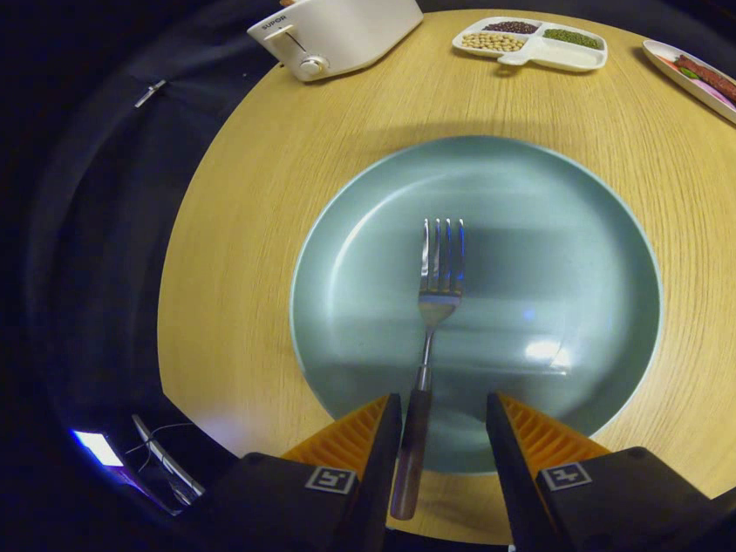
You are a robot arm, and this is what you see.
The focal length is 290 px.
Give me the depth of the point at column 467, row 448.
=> Roughly 12.8 cm.
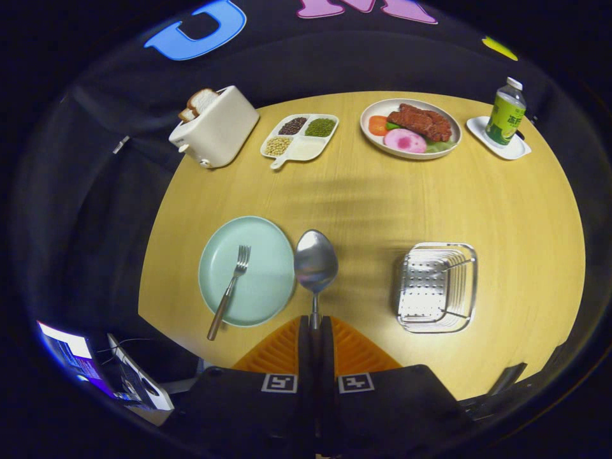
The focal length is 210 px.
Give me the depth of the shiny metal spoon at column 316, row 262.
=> Roughly 15.8 cm.
